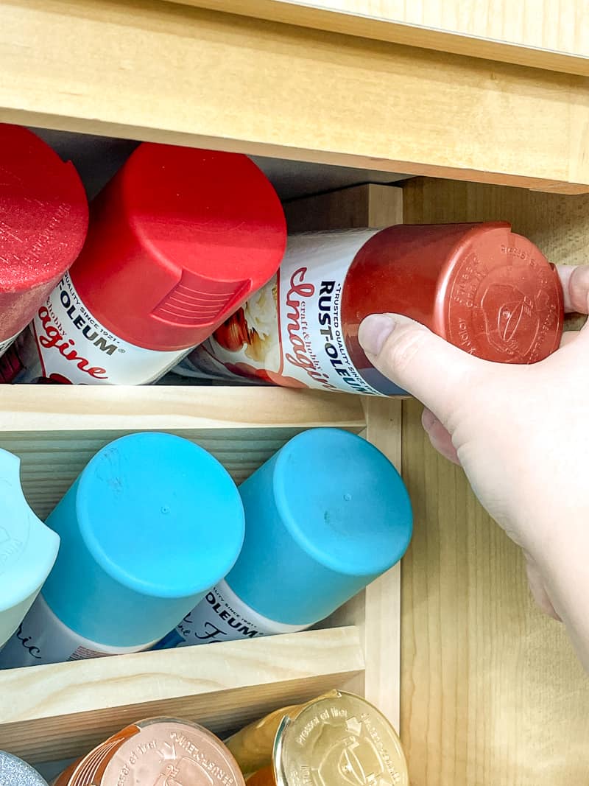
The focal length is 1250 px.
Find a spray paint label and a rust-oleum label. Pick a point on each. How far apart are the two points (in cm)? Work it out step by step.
Spray paint label: at (223, 621), depth ~ 59.6 cm
Rust-oleum label: at (294, 323), depth ~ 56.7 cm
Difference in the image plane ~ 14.5 cm
Depth difference = 59.6 - 56.7 = 2.9 cm
Total distance = sqrt(difference in the image plane**2 + depth difference**2) = sqrt(14.5**2 + 2.9**2) = 14.8 cm
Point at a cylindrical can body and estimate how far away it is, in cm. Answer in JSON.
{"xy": [388, 279], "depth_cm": 52.3}
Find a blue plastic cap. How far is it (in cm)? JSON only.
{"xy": [142, 538], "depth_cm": 53.8}
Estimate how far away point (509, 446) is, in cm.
50.6
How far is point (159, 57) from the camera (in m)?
0.433
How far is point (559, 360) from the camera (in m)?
0.507
